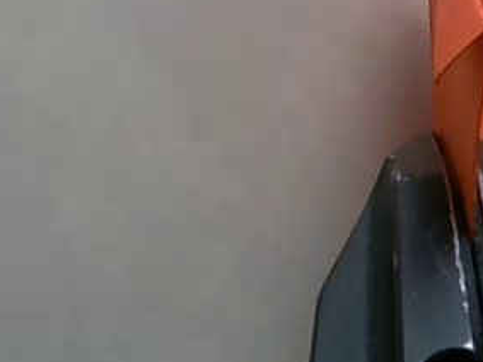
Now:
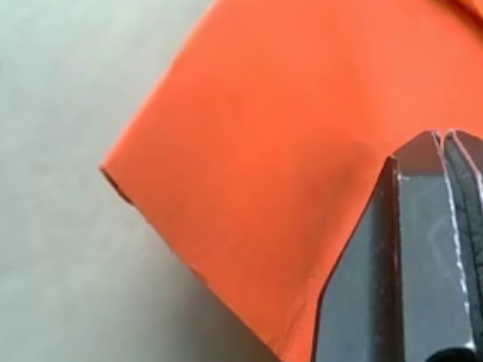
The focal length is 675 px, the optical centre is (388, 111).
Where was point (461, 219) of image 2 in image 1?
on the gripper
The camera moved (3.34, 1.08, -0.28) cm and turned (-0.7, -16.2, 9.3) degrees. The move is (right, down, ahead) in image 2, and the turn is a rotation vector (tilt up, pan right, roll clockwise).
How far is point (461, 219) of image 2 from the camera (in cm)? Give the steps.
Same point in image 1: it moves with the camera, so can't triangulate
Depth by eye ≈ 7.0 cm
